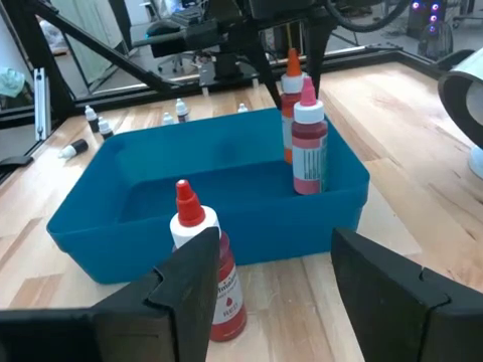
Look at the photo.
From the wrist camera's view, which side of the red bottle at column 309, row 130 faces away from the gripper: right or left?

right

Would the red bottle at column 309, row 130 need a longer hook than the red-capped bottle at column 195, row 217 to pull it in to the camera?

yes

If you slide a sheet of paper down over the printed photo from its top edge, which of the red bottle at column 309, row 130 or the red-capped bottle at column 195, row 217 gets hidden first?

the red bottle

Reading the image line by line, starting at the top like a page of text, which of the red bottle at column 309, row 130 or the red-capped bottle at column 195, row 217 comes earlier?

the red bottle

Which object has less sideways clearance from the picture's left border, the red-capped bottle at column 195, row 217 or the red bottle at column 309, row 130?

the red-capped bottle

